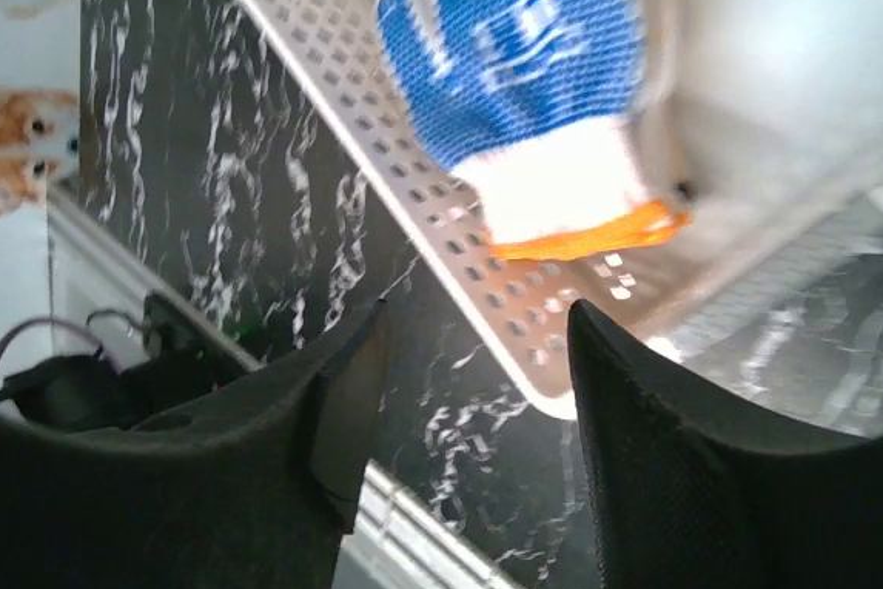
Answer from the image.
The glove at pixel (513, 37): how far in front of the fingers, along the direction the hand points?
0.145 m forward.
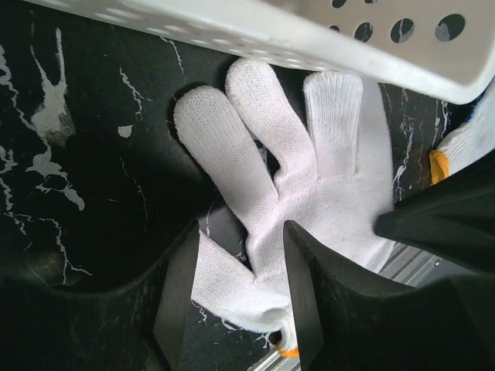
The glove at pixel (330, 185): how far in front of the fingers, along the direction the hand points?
0.039 m forward.
